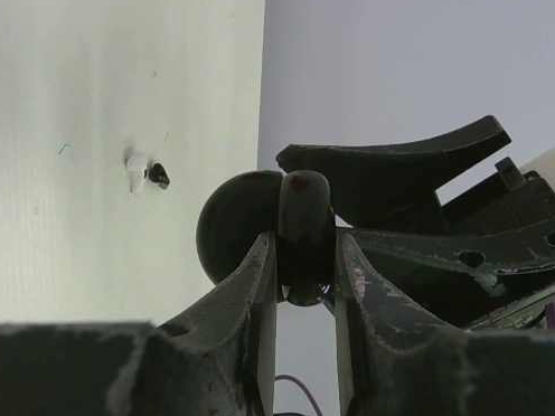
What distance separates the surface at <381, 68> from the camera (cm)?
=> 74.2 cm
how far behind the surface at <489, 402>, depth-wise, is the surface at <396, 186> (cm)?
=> 20.6 cm
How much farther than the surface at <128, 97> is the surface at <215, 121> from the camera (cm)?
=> 19.7 cm
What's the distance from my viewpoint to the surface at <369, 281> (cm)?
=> 10.0 cm
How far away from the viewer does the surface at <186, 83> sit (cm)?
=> 41.9 cm
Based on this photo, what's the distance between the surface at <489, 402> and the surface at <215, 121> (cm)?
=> 50.5 cm
